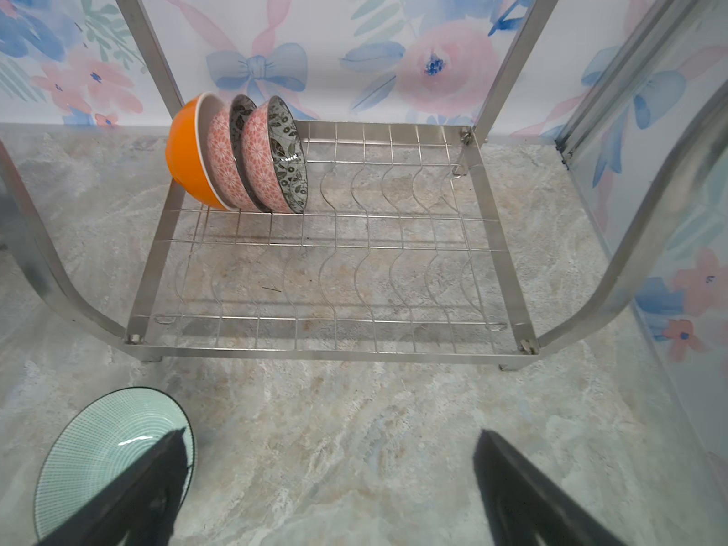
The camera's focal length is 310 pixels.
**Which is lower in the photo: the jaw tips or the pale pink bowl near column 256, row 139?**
the jaw tips

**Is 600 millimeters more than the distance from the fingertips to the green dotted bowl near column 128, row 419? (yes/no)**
yes

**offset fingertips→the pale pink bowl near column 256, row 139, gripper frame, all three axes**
left by 68 millimeters; up by 61 millimeters; forward by 257 millimeters

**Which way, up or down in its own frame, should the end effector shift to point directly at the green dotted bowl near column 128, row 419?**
down

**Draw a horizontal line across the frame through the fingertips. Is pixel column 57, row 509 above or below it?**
below

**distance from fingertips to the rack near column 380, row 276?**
293 millimeters

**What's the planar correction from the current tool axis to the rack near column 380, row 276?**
right by 65 millimeters; down by 88 millimeters

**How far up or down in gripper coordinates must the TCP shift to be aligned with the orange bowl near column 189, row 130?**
up by 69 millimeters

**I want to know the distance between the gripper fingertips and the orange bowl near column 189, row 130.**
294 millimeters

